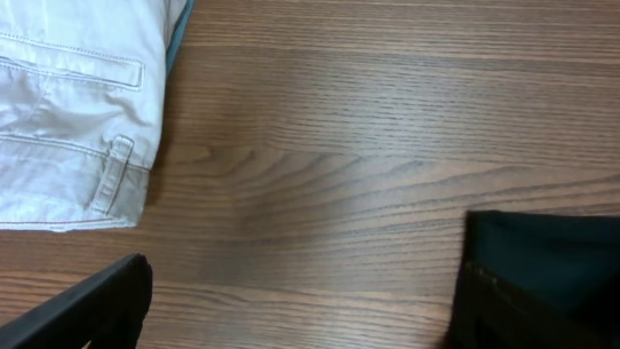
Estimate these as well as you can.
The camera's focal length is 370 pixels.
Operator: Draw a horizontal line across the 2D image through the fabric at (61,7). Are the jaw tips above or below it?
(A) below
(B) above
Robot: (A)
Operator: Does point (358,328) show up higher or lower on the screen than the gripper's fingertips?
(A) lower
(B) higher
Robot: (A)
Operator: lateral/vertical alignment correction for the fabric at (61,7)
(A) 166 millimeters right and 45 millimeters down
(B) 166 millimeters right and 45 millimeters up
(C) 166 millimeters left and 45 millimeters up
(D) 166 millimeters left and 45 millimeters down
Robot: (C)
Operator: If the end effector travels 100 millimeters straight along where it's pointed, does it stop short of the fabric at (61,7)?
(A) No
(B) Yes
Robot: (B)
